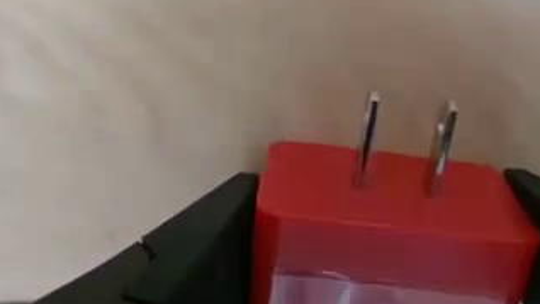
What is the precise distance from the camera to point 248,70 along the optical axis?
11.0 cm

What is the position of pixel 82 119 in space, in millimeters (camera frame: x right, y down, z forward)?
(-38, -7, 117)

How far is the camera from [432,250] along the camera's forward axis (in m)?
0.083

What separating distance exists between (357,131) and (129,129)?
0.047 metres

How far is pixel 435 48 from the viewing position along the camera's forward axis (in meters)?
0.104

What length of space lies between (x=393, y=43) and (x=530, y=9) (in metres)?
0.027

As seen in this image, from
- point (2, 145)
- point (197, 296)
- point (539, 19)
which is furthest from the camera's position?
point (2, 145)

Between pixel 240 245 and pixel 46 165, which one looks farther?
pixel 46 165

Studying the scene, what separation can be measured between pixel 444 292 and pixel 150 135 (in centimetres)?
6.6

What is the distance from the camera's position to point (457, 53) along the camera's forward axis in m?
0.104

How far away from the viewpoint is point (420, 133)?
11.2 cm

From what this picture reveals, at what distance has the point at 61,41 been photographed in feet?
0.363

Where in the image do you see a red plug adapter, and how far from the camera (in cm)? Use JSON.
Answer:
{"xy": [394, 267], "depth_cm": 8.5}

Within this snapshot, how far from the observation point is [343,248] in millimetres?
84

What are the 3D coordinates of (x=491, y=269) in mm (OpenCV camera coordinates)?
(34, 18, 84)

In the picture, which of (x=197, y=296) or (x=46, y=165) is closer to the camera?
(x=197, y=296)

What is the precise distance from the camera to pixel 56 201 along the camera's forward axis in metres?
0.125

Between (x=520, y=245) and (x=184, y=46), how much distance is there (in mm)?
71
